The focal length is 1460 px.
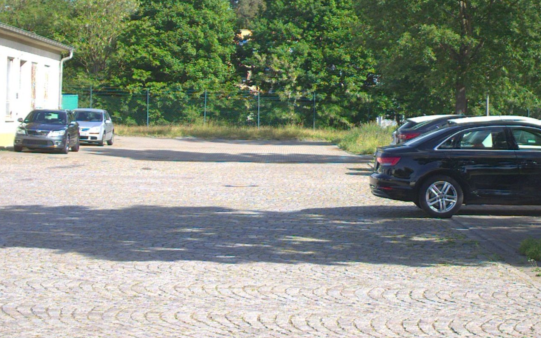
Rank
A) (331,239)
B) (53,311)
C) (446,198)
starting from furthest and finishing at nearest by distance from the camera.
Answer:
(446,198) → (331,239) → (53,311)

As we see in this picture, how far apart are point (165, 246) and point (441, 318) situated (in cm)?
642

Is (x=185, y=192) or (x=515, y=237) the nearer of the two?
(x=515, y=237)

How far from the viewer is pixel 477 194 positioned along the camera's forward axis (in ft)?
71.6

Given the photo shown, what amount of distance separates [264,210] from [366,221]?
2661 mm

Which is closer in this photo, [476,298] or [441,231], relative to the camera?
[476,298]

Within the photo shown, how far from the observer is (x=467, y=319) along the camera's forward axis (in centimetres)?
1092

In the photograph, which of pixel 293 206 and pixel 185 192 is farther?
pixel 185 192

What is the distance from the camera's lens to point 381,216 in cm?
2171

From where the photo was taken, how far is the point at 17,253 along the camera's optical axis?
1573 centimetres

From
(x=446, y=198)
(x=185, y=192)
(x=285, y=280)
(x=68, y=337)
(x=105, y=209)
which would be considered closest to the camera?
(x=68, y=337)

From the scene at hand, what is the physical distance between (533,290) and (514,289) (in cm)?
17

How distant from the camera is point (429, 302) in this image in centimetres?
1184

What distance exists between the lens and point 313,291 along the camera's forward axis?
12544mm

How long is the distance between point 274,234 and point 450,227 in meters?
2.66

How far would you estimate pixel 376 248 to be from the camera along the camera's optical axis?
16.8 meters

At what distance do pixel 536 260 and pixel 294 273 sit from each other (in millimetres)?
2868

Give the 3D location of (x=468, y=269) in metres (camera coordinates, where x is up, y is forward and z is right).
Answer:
(-1.00, 14.56, 1.98)

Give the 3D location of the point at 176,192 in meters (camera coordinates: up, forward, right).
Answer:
(-0.44, 28.16, -1.81)

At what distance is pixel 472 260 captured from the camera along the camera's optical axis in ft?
51.0

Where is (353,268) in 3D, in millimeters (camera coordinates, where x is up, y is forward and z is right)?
(-987, 14440, 820)

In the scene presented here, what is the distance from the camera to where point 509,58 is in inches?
1771

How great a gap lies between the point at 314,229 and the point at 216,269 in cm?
549
